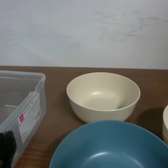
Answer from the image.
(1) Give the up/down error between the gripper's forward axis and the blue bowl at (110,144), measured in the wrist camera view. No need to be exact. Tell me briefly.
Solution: A correction of 14 cm down.
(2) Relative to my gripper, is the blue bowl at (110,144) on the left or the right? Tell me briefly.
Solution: The blue bowl at (110,144)? right.
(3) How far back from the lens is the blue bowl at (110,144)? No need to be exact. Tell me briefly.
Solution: Close to 26 cm.
